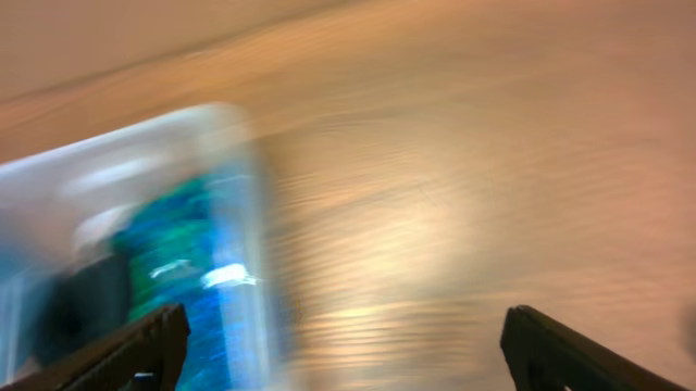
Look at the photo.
point [72, 318] distance from viewpoint: 33.8 cm.
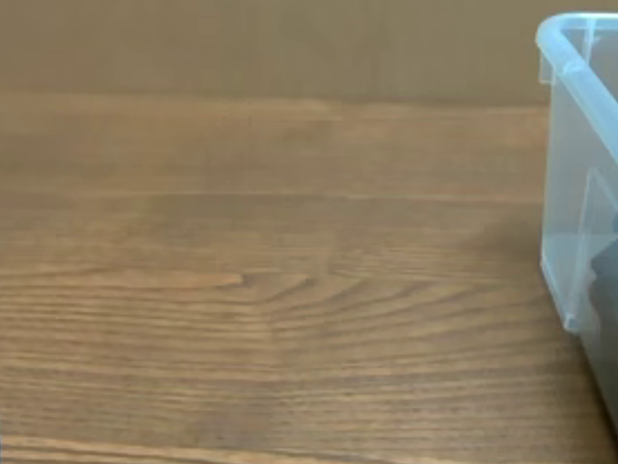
point [130, 436] distance from viewpoint: 31.5 cm.
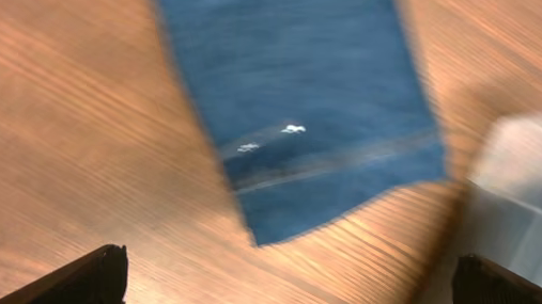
point [188, 296] distance from viewpoint: 31.4 cm.
